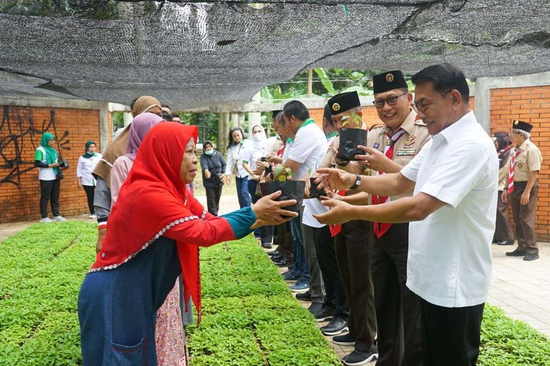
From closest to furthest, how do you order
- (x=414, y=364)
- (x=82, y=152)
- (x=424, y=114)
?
(x=424, y=114) → (x=414, y=364) → (x=82, y=152)

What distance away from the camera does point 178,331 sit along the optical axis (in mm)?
3143

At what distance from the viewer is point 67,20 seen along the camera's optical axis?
4043mm

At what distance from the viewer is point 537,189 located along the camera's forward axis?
8344 millimetres

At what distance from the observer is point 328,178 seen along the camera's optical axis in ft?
10.3

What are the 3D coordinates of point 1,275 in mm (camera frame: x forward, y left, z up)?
(7125, 3925, -1334)

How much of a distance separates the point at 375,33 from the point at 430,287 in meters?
2.71

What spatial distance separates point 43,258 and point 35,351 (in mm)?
4025

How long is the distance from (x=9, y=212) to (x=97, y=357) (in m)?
11.5

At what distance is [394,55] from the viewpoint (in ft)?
17.6

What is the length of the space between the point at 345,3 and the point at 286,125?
80.7 inches

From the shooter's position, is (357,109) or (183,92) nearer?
(357,109)

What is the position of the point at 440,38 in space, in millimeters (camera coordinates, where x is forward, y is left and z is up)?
(4504, -1506, 1310)

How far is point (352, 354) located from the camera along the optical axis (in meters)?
4.10

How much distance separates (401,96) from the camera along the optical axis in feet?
11.2

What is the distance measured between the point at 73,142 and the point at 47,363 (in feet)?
34.5

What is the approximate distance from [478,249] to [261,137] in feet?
29.0

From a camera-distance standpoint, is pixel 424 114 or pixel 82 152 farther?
pixel 82 152

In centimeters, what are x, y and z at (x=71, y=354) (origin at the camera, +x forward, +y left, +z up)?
(439, 180, -152)

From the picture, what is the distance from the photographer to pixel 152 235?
95.7 inches

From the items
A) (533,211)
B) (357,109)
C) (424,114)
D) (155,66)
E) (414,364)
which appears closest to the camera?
(424,114)

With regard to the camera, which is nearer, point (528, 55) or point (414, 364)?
point (414, 364)

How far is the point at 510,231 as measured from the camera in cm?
921
